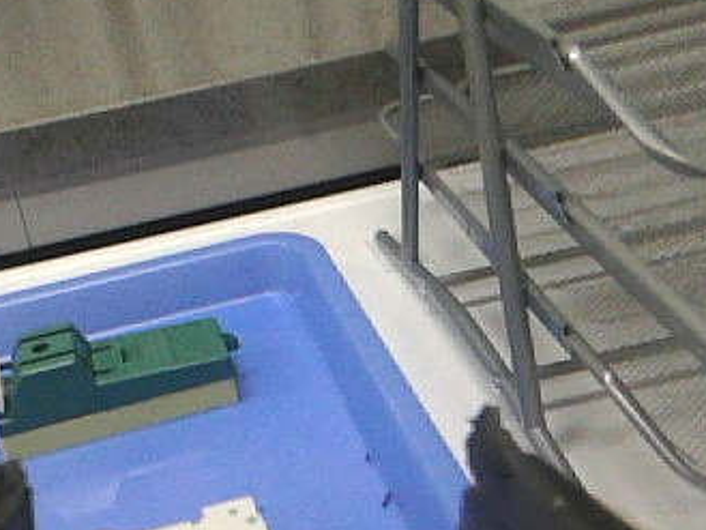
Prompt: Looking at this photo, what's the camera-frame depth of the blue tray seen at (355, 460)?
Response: 481 millimetres

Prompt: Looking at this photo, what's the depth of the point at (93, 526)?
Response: 461 millimetres

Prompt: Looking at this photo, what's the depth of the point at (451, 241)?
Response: 646 millimetres

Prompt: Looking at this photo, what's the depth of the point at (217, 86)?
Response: 681 millimetres

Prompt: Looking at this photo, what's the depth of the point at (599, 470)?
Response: 468 millimetres

